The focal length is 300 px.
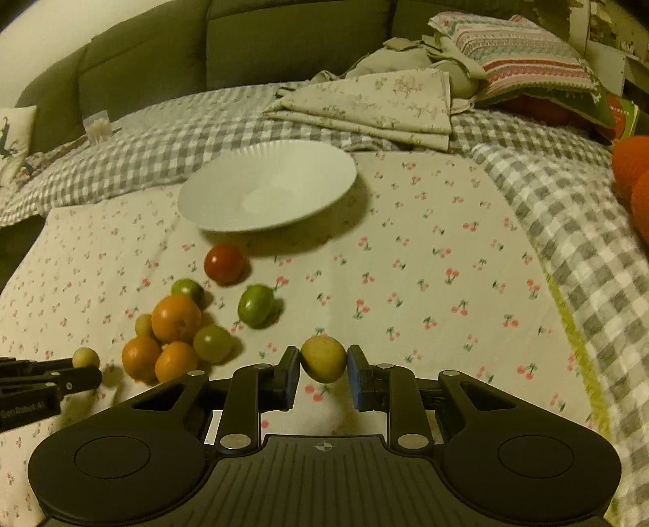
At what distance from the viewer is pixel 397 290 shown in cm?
25.1

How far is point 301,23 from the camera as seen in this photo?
63.3 centimetres

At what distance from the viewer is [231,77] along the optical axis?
0.734 meters

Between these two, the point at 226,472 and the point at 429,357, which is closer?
the point at 226,472

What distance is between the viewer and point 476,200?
29.8 centimetres

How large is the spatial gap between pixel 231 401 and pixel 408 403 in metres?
0.047

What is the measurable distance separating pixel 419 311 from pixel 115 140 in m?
0.646

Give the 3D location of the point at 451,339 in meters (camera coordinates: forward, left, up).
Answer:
(0.211, -0.094, -0.044)

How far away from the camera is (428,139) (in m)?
0.383

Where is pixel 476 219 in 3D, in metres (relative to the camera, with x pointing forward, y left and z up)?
(0.281, -0.155, 0.063)

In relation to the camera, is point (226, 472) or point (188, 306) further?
point (188, 306)

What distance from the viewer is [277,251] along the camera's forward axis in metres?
0.297

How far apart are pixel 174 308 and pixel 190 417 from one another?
0.170 metres

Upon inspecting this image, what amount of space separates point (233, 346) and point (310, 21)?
889 millimetres

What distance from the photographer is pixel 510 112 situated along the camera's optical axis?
0.459 metres

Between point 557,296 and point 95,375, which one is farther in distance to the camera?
point 557,296

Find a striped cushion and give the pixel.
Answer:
[523,57]

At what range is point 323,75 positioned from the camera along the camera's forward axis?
62.9 centimetres
